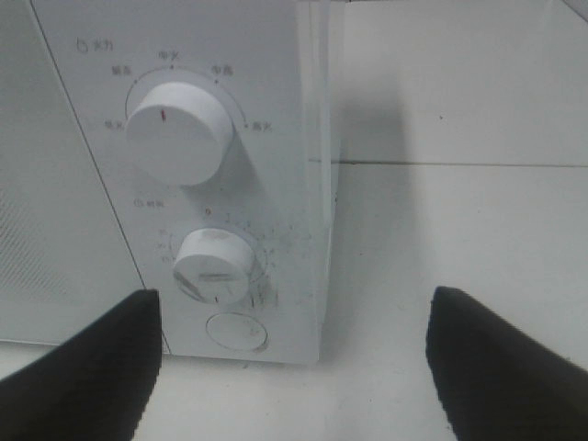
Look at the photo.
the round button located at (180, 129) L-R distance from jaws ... 4.0 centimetres left
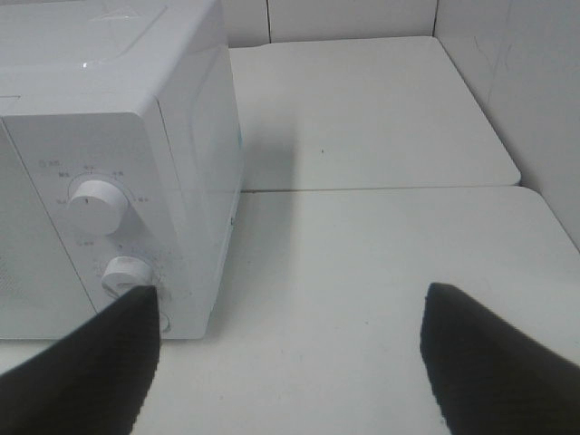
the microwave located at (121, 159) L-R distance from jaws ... 11.0 centimetres left
